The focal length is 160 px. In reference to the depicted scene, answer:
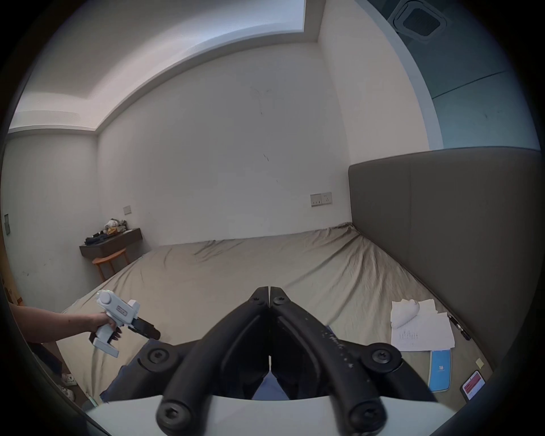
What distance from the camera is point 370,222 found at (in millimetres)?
891

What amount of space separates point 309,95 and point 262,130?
20.23 inches

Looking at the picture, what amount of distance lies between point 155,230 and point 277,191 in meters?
1.394

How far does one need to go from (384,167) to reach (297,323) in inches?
33.00

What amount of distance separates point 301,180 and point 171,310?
120.9 cm

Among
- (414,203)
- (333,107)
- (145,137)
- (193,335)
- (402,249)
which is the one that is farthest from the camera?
(145,137)

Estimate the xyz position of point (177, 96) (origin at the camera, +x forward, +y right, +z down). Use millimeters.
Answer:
(1143, -968, -1248)

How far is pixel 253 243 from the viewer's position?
48.93 inches

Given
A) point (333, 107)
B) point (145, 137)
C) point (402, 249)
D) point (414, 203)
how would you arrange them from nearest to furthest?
point (414, 203)
point (402, 249)
point (333, 107)
point (145, 137)

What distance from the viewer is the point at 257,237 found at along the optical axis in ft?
4.499

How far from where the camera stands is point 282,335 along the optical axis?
71mm

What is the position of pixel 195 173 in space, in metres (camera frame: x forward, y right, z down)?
(1.310, -0.698, -0.408)

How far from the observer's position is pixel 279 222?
1.344 m

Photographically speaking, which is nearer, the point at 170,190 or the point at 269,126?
the point at 269,126

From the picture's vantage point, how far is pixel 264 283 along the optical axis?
70.8cm

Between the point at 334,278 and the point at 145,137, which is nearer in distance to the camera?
the point at 334,278

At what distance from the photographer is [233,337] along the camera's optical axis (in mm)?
56

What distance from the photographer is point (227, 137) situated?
4.004 feet

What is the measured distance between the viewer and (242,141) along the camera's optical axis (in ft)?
4.004

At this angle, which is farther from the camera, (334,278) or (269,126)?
(269,126)

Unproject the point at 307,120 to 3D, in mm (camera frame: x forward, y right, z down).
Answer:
(1133, 282, -794)

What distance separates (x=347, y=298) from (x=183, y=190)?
4.937 ft

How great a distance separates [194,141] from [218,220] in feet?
2.493
